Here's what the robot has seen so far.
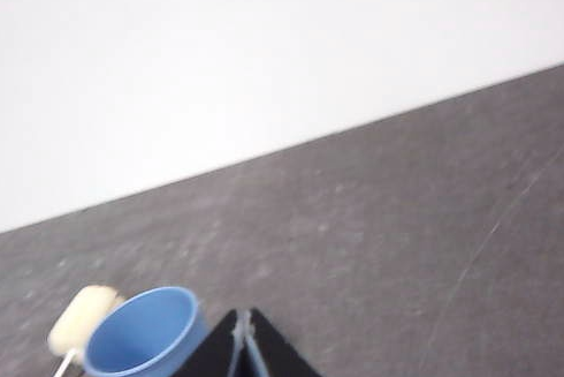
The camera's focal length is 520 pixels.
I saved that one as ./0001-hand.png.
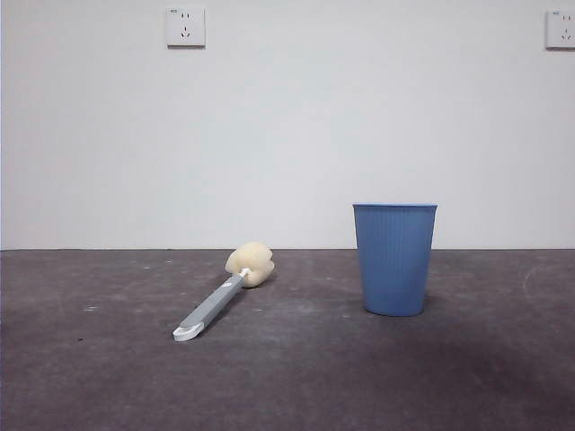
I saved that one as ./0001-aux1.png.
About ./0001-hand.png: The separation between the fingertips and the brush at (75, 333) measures 43.5 cm.
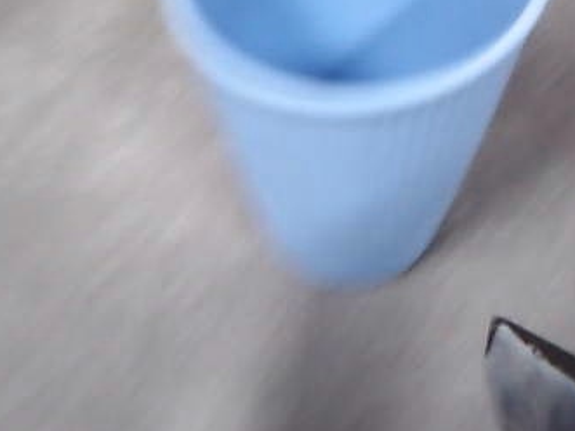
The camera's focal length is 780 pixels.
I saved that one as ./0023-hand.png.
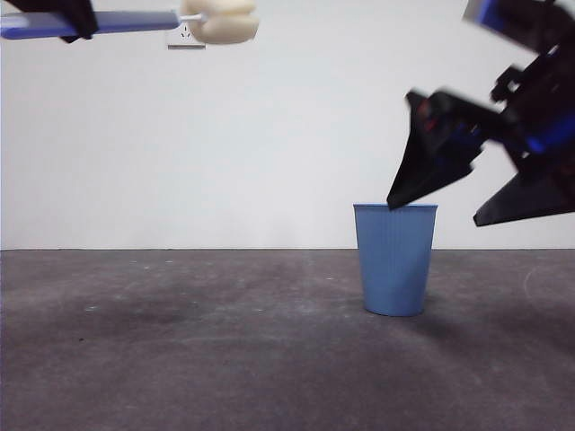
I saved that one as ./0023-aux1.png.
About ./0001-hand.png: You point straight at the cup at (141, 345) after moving 7.5 cm left and 14.9 cm down.
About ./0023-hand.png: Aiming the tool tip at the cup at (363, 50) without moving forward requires 4.2 cm right and 2.7 cm up.
